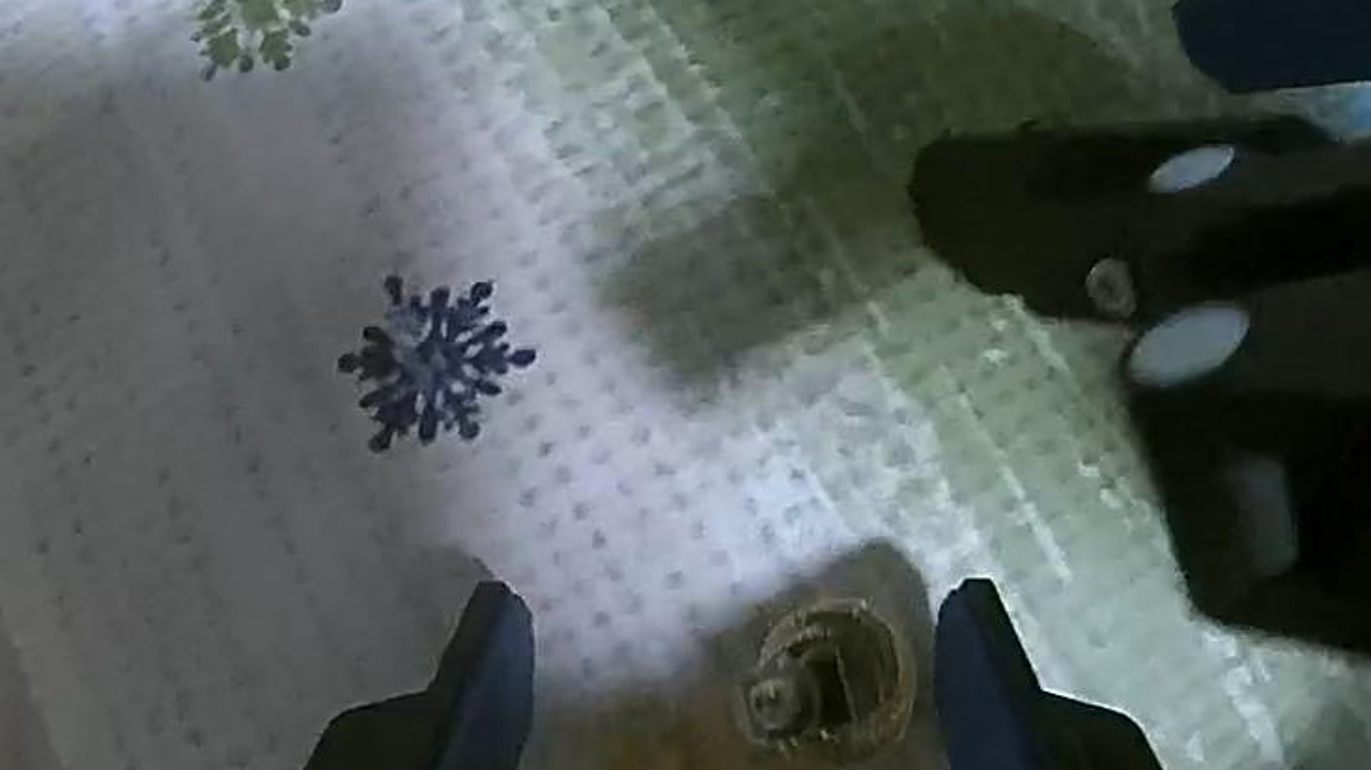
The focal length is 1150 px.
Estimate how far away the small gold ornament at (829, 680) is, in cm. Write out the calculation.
Real size ≈ 1.9 cm
Edges: (829, 598), (829, 759)
Size in the image = 759 − 598 = 161 px
Depth = focal length × real size / size in the image = 1150 × 1.9 / 161 = 13.6 cm
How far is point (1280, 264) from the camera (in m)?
0.07
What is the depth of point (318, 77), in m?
0.15
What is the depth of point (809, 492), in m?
0.14
